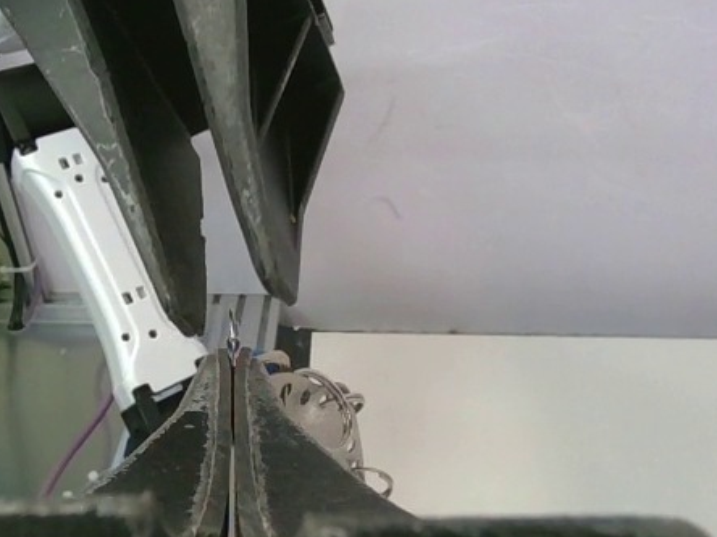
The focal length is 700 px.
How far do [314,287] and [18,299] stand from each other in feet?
1.112

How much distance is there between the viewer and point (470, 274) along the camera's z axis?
0.787 meters

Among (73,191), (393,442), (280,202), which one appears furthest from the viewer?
(393,442)

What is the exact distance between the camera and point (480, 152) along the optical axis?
71.3 cm

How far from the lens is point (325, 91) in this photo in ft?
0.638

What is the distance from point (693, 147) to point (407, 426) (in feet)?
1.235

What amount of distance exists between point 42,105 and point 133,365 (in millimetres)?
191

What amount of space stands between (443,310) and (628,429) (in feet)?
0.766

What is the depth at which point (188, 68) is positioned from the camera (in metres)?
0.188

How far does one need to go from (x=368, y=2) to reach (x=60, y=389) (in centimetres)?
47.0

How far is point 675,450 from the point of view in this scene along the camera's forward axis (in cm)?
63.3

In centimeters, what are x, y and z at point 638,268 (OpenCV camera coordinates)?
(28.7, 0.1, 78.5)

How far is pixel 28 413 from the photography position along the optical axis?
2.054ft

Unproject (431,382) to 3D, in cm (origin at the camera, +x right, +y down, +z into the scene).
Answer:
(6.8, 11.1, 69.2)

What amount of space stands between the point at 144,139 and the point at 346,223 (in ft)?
1.950

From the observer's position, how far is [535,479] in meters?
0.597

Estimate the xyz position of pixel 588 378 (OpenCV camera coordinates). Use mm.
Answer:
(215, 106, 706)

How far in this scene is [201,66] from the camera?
14.5cm

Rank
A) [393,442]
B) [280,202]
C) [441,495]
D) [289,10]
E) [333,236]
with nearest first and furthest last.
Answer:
[280,202] < [289,10] < [441,495] < [393,442] < [333,236]

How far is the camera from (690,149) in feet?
2.351

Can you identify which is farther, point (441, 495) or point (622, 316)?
point (622, 316)

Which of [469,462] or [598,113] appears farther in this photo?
[598,113]
